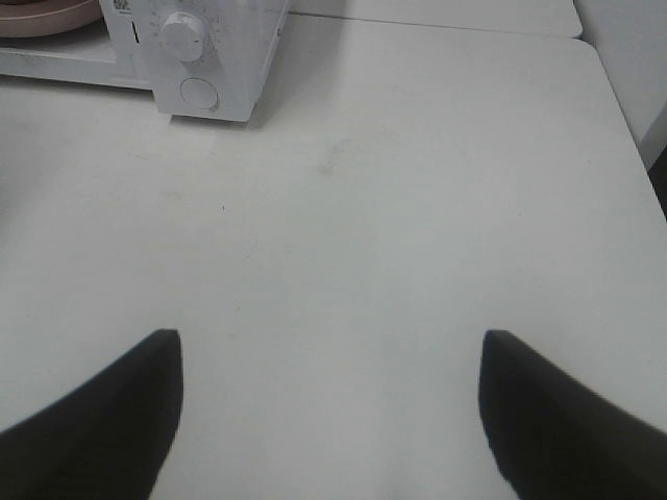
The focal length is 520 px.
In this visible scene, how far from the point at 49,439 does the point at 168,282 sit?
1.137 ft

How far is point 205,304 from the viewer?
395 mm

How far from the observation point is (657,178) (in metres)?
0.527

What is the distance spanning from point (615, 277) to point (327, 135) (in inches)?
11.32

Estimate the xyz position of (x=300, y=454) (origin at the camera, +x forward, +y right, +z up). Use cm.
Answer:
(32.7, -2.0, -14.1)

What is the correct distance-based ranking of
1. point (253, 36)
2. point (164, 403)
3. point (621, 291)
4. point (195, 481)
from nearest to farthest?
point (164, 403)
point (195, 481)
point (621, 291)
point (253, 36)

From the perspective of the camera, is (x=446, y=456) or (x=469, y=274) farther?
(x=469, y=274)

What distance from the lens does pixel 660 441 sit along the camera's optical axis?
0.076m

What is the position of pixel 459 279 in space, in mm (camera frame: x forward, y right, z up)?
(416, 100, -40)

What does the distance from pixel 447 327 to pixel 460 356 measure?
24 mm

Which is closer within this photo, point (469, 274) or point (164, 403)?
point (164, 403)

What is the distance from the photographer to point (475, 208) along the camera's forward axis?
0.467m

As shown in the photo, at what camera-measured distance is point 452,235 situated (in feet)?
1.462

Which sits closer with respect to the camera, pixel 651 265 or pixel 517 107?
pixel 651 265

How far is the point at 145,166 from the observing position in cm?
49.0

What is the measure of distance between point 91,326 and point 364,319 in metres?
0.200

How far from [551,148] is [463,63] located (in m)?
0.161

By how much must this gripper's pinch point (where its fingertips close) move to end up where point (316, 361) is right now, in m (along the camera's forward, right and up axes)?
(0.247, -0.012, -0.063)

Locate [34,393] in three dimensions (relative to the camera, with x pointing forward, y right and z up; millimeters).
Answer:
(349, -198, -109)

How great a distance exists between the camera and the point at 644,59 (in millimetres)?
537

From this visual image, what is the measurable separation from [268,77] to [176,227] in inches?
9.02

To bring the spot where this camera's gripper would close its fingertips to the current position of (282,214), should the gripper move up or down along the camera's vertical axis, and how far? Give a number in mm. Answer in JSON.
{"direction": "up", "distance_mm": 44}

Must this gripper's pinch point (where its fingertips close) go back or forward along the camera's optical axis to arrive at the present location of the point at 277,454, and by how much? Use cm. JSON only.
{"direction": "forward", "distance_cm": 20.7}

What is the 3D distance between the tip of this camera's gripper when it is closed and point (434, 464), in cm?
24.4

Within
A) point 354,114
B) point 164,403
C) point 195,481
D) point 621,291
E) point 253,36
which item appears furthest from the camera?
point 354,114

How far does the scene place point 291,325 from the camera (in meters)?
0.386

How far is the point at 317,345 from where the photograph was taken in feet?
1.232
